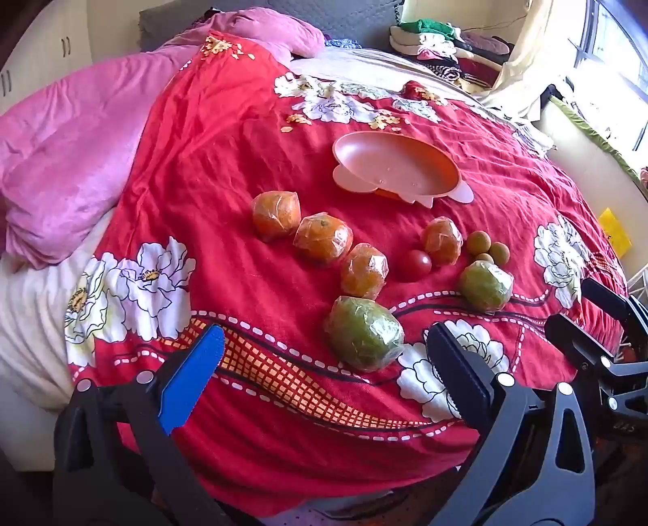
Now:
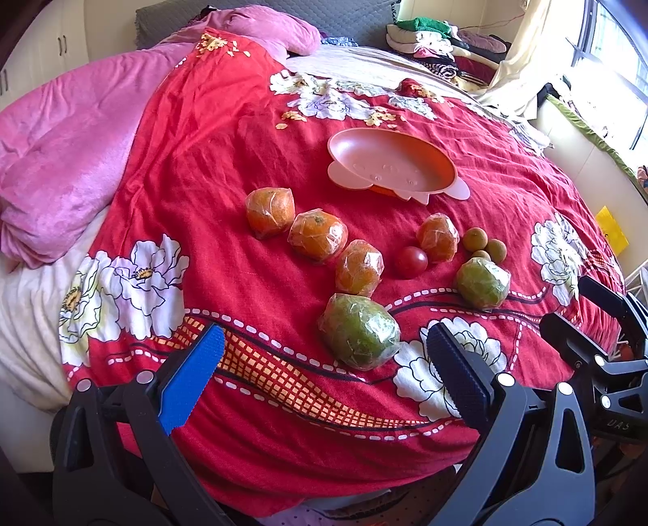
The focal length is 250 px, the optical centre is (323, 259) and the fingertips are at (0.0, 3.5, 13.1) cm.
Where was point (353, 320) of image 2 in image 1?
[358, 323]
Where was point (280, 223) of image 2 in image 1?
[286, 226]
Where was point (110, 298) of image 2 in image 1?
[116, 300]
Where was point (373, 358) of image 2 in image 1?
[377, 359]
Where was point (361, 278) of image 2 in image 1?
[366, 281]
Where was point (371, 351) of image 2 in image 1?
[375, 353]
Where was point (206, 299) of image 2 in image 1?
[212, 301]
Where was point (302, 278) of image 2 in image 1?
[308, 281]
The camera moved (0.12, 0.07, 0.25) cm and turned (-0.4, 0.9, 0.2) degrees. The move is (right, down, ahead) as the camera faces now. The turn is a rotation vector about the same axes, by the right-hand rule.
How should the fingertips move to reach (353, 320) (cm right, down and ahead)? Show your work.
Same point in image 1: (358, 323)
Lens distortion: small
Without the rotation = (358, 323) rotated by (0.4, -0.9, -0.2) degrees = (354, 321)
Parallax in x = 354 - 353 = 1 px, too small to triangulate
Depth ~ 14.6 cm
Right of the camera = (x - centre x) * depth / focal length = (353 - 323) * 14.6 / 250 = 1.8 cm
Down from the camera = (y - centre y) * depth / focal length = (320 - 259) * 14.6 / 250 = 3.6 cm
Offset = (right, down, depth) - fingertips = (1.8, 3.6, 14.6) - (0.0, 3.5, 13.1) = (1.8, 0.1, 1.5) cm
Between the fingers? maybe
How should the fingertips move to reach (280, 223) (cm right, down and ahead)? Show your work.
Same point in image 1: (286, 226)
Lens distortion: small
Without the rotation = (286, 226) rotated by (0.4, -0.9, -0.2) degrees = (282, 224)
Parallax in x = 282 - 280 = 2 px, too small to triangulate
Depth ~ 19.5 cm
Right of the camera = (x - centre x) * depth / focal length = (280 - 323) * 19.5 / 250 = -3.4 cm
Down from the camera = (y - centre y) * depth / focal length = (223 - 259) * 19.5 / 250 = -2.8 cm
Offset = (right, down, depth) - fingertips = (-3.4, -2.8, 19.5) - (0.0, 3.5, 13.1) = (-3.4, -6.3, 6.4) cm
Between the fingers? no
